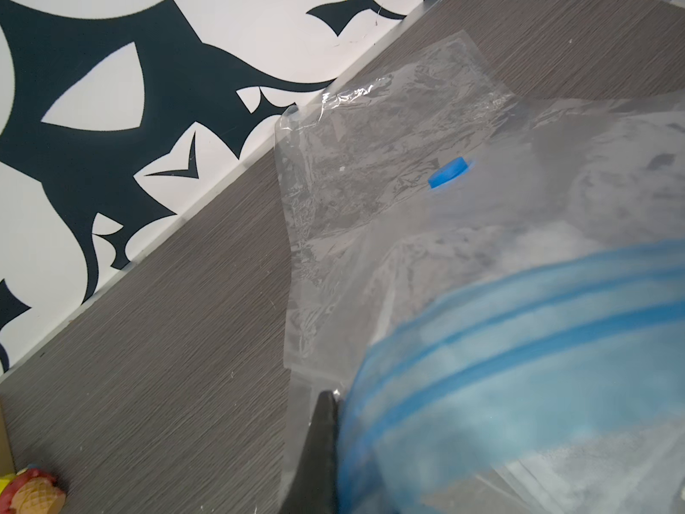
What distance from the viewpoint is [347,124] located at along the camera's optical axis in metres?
0.389

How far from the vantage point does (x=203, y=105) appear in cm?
36.7

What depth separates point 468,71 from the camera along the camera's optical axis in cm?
37.4

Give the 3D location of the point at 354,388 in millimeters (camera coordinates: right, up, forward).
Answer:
(4, -46, 110)

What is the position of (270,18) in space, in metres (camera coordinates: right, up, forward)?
(-0.091, 0.282, 0.350)

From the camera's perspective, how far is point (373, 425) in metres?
0.085

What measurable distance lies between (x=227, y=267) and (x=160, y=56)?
23.6 cm

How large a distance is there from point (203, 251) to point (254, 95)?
21.9cm

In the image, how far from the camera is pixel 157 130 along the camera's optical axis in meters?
0.352

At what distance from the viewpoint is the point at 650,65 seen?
12.62 inches

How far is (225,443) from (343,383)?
5.64 inches

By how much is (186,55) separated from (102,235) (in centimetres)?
25.5

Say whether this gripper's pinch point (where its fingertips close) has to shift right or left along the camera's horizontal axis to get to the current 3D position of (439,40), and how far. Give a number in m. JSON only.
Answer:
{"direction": "right", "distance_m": 0.140}

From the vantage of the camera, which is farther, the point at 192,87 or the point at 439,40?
the point at 439,40

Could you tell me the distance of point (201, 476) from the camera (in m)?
0.288

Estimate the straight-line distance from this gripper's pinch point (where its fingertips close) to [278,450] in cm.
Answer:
23.0

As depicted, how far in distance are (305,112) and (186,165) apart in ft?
0.613

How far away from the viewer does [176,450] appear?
301 mm

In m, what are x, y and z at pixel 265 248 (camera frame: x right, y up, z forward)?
(-0.098, 0.010, 0.358)

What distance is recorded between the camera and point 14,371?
0.387 metres

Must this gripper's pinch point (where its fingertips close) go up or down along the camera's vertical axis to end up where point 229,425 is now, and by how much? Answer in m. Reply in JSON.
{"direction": "down", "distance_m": 0.116}

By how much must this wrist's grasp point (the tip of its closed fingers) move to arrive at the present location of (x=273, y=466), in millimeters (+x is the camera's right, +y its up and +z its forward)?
(-63, -138, 179)

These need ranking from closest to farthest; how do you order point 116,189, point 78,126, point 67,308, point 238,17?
point 78,126 < point 238,17 < point 116,189 < point 67,308

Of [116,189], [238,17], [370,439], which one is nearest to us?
[370,439]

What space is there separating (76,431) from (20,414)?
4.14 inches

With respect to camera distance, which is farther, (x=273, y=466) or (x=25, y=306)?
(x=25, y=306)

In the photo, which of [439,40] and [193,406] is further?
[439,40]
